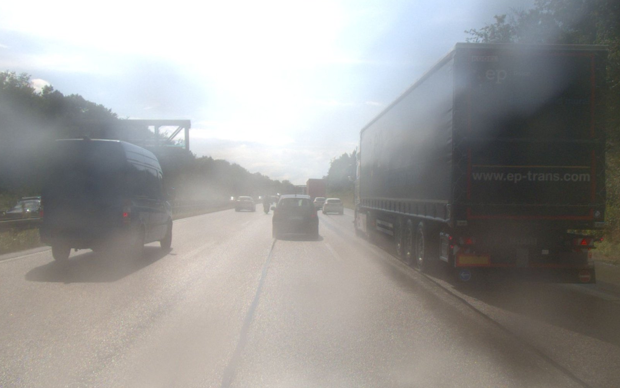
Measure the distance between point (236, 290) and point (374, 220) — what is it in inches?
420

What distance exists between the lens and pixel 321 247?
19.4m

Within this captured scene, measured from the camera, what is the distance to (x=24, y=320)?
299 inches

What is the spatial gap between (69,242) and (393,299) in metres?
6.73

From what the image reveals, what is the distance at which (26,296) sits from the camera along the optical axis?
9514mm

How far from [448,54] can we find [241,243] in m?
11.7

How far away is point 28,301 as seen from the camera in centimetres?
905

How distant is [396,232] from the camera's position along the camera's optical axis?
16.8m

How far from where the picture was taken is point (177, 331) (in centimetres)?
719

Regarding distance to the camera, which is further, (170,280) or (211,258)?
(211,258)

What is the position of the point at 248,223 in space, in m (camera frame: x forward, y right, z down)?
(36.18, -3.59, 1.64)

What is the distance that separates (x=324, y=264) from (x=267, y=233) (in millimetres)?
12394

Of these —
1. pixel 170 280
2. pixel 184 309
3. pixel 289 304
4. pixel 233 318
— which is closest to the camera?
pixel 233 318

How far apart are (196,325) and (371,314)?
2323 millimetres

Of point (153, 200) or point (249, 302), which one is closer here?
point (249, 302)

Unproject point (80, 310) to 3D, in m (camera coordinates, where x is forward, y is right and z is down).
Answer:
(8.46, -3.14, 1.52)

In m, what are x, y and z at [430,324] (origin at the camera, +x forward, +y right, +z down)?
(7.76, 1.50, 1.54)

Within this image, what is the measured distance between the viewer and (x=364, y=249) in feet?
60.8

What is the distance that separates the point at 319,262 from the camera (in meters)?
15.1

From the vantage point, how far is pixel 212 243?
806 inches

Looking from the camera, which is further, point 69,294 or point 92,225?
point 92,225

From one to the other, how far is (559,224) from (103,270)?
343 inches

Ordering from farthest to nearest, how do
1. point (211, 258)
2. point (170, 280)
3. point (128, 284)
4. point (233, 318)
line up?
1. point (211, 258)
2. point (170, 280)
3. point (128, 284)
4. point (233, 318)
